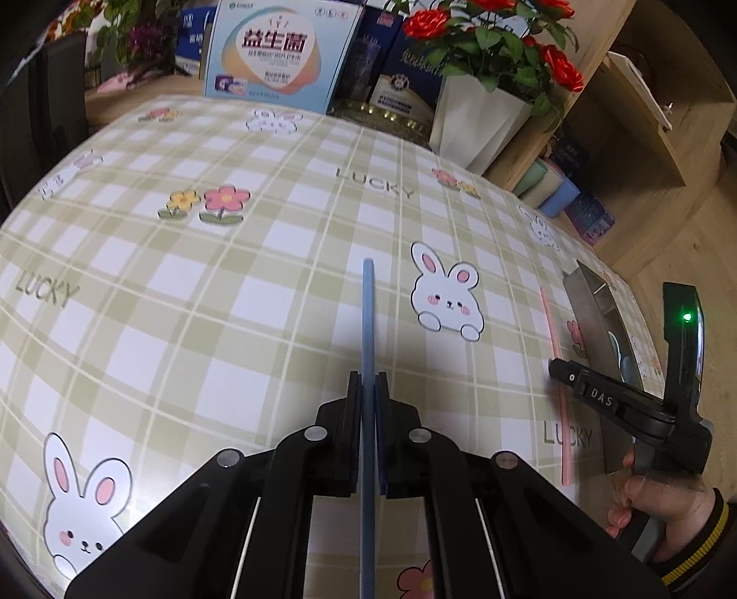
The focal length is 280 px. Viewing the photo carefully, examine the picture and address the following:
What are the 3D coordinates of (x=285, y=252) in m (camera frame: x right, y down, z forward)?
(-0.059, -0.039, 0.199)

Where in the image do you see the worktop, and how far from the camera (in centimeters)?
[193, 286], 15.9 centimeters

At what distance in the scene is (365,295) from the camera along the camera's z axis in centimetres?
19.8

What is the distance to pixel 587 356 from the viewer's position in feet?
0.874

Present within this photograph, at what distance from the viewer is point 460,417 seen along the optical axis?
0.172 metres

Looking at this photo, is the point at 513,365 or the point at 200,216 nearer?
the point at 200,216

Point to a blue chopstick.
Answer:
(368,317)

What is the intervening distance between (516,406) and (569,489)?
10.5 cm

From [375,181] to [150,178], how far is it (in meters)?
0.242

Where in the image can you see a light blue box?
[281, 50]

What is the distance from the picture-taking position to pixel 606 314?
313 mm

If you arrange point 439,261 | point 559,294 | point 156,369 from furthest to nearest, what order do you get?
1. point 559,294
2. point 439,261
3. point 156,369

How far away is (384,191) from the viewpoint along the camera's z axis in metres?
0.290

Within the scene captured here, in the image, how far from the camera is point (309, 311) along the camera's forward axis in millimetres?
179

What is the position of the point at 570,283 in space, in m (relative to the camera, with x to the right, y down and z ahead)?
(0.285, -0.032, 0.321)

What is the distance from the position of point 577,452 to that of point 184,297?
0.345m

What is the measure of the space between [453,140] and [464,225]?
0.741 ft

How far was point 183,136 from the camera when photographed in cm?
24.5

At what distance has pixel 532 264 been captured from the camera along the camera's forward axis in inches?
12.76

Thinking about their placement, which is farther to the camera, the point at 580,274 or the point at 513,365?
the point at 580,274
